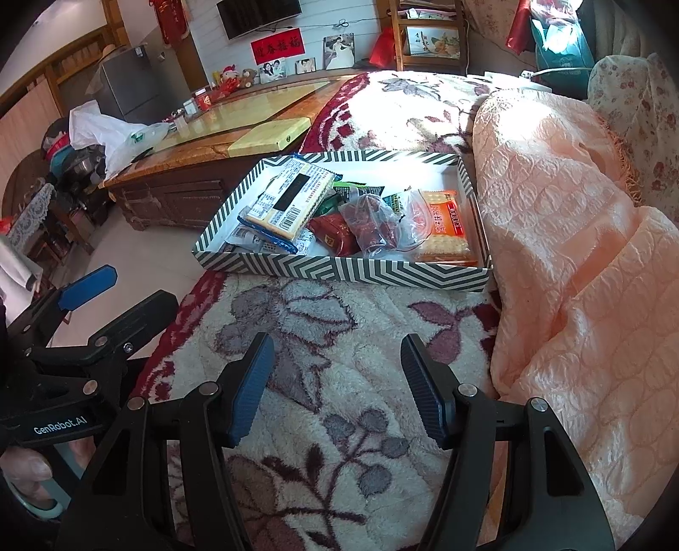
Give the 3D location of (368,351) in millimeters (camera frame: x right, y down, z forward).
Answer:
(27, 63, 215)

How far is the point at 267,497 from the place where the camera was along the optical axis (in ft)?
0.485

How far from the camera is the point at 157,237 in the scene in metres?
1.191

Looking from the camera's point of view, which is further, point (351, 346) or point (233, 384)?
point (351, 346)

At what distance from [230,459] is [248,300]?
0.537 feet

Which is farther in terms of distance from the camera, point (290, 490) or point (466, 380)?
point (466, 380)

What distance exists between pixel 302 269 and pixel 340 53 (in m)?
1.893

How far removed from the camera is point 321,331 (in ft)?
0.758

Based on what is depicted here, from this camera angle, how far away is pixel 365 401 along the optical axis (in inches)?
7.44

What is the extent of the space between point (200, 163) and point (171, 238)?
66.4 cm

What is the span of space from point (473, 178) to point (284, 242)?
0.900ft

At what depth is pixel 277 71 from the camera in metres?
1.569

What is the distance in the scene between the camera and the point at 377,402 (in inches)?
7.38

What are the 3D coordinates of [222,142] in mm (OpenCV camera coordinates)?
(-313, -370, 602)

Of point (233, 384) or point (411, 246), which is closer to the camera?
point (233, 384)

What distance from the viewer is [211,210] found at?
2.745 ft

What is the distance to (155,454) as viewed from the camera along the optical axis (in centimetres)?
5.0

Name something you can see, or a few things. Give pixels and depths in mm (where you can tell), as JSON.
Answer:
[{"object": "striped green-and-white box", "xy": [339, 268], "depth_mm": 242}, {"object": "red packet", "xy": [333, 235], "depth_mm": 259}, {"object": "long cracker pack", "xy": [293, 199], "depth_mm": 261}, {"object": "wooden coffee table", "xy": [203, 140], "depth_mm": 687}, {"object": "orange biscuit pack", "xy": [441, 231], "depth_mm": 252}, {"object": "peach quilt", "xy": [573, 237]}]
